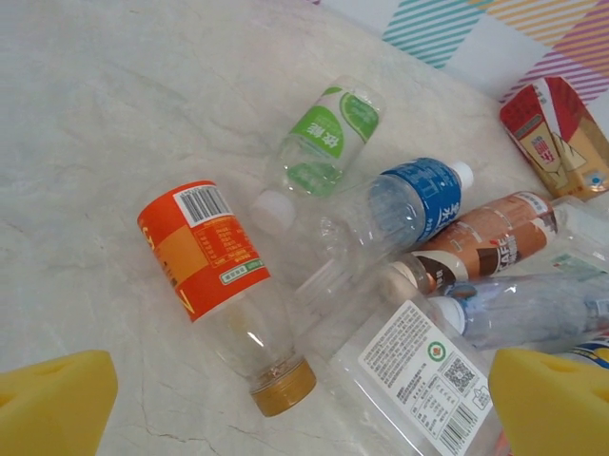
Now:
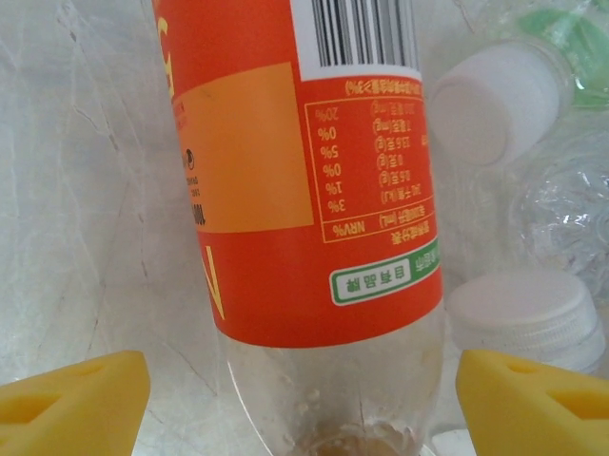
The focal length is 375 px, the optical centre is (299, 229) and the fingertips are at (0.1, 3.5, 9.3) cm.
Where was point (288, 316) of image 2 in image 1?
[211, 295]
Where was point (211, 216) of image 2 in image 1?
[178, 278]
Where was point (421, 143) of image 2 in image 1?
[237, 232]
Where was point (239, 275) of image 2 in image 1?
[192, 291]
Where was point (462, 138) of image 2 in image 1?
[268, 226]
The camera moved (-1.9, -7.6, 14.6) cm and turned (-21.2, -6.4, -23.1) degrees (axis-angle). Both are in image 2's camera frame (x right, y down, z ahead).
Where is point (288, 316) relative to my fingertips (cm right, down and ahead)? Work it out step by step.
In image 1: (211, 295)
Lens distortion: small
Corrected for the turn = (211, 295) rotated by (21.2, 6.4, 23.1) degrees = (262, 127)
Disparity in y = 127 - 316 = -189 px
Pixels from centre = 127 - 229 = -102 px
Depth = (focal length · move down - pixels from centre · move ahead) / disparity = (375 · (-7.6) - (-102) · 14.6) / (-189) = (-2850 - (-1489.2)) / (-189) = -1360.8 / (-189) = 7.2 cm
Right of the camera = (x - centre x) · depth / focal length = (288 - 299) · 7.2 / 375 = -0.2 cm
Down from the camera = (y - centre y) · depth / focal length = (316 - 229) · 7.2 / 375 = 1.7 cm
Offset = (right, down, depth) - fingertips = (-0.2, 1.7, 7.2) - (0.1, 3.5, 9.3) = (-0.3, -1.8, -2.1) cm
Between the fingers? no
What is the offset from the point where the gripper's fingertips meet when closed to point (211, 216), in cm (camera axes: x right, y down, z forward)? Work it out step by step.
In image 1: (178, 278)
Lens distortion: small
Corrected for the turn = (178, 278) rotated by (21.2, 6.4, 23.1) degrees = (237, 97)
Disparity in y = 97 - 216 = -119 px
Pixels from centre = 97 - 229 = -132 px
Depth = (focal length · move down - pixels from centre · move ahead) / disparity = (375 · (-7.6) - (-132) · 14.6) / (-119) = (-2850 - (-1927.2)) / (-119) = -922.8 / (-119) = 7.8 cm
Right of the camera = (x - centre x) · depth / focal length = (211 - 299) · 7.8 / 375 = -1.8 cm
Down from the camera = (y - centre y) · depth / focal length = (216 - 229) · 7.8 / 375 = -0.3 cm
Offset = (right, down, depth) - fingertips = (-1.8, -0.3, 7.8) - (0.1, 3.5, 9.3) = (-1.9, -3.8, -1.5) cm
Between the fingers? no
